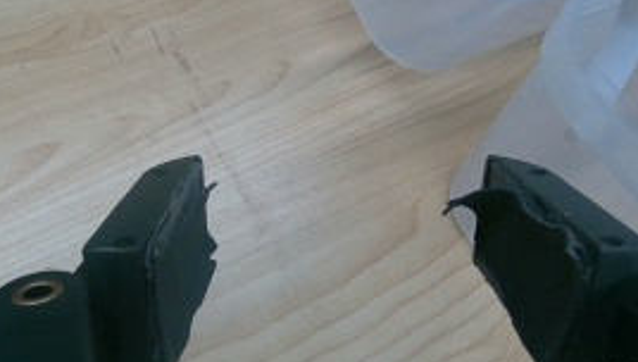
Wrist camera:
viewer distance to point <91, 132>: 23 centimeters
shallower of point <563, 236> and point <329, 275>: Point <563, 236>
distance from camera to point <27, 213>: 21 centimeters
